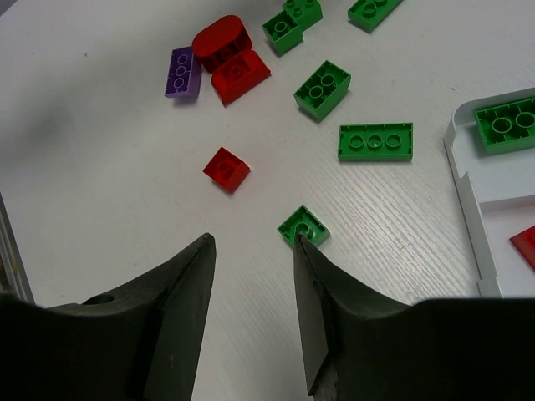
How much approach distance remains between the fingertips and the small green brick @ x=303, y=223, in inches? Looks like 3.3 in.
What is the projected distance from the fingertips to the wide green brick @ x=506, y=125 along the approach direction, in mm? Approx. 129 mm.
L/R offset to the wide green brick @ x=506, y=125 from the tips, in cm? 19.3 cm to the right or so.
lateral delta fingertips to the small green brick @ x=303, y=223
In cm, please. About 3.7 cm to the right.
